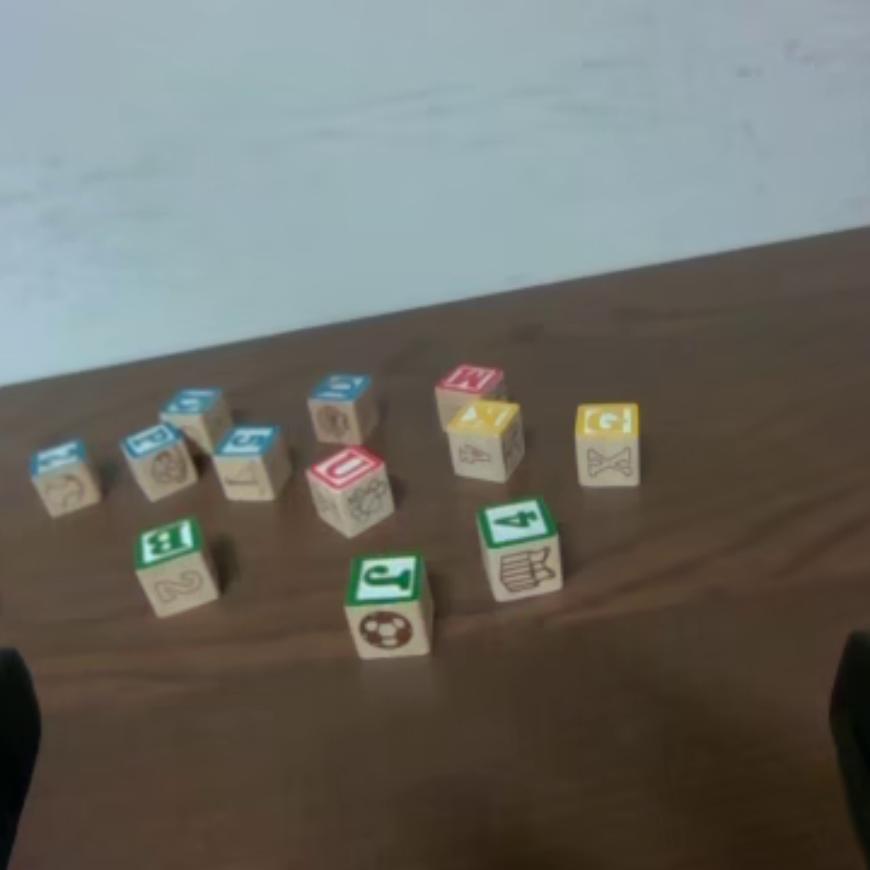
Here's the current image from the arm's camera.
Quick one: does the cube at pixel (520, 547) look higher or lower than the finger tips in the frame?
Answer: higher
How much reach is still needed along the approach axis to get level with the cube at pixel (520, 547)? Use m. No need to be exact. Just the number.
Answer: 0.20
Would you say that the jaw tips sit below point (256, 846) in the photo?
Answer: no
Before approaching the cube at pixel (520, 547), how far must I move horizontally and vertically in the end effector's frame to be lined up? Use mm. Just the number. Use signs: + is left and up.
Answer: -40, -105
